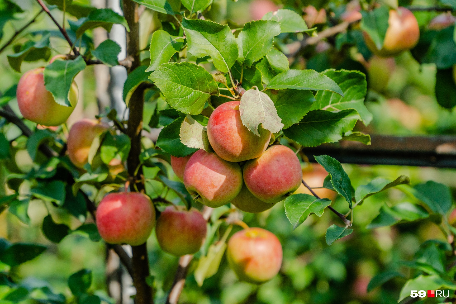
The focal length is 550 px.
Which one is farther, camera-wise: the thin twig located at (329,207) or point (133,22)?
point (133,22)
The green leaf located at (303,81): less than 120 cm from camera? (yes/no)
yes
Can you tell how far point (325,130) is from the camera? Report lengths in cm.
around 64.9 cm
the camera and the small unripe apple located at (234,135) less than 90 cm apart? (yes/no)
yes
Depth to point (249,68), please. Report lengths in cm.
around 63.3 cm
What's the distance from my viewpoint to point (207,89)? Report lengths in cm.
around 61.1 cm
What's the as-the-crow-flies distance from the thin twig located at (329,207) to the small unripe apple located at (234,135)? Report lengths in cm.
around 15.8 cm
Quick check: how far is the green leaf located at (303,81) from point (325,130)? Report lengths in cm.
around 9.0 cm
